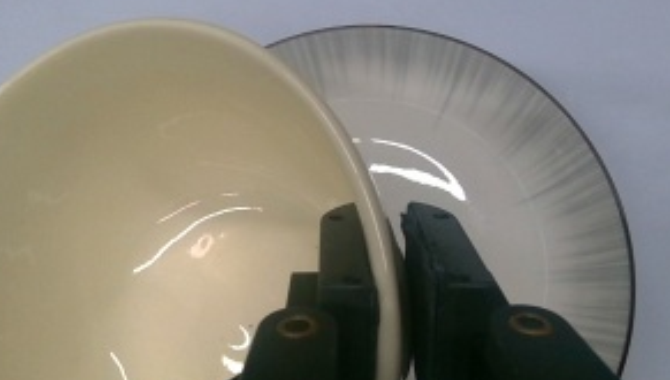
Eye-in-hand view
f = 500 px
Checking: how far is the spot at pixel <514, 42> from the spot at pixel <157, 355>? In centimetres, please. 18.6cm
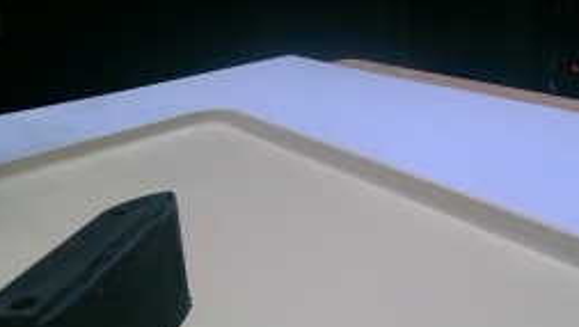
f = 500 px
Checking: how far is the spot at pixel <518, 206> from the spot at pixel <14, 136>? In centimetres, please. 40.9cm
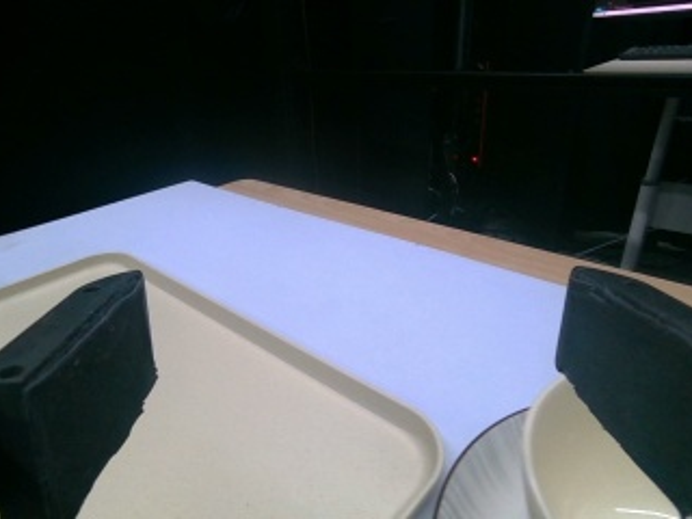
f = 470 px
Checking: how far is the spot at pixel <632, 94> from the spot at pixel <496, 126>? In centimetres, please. 90.6cm
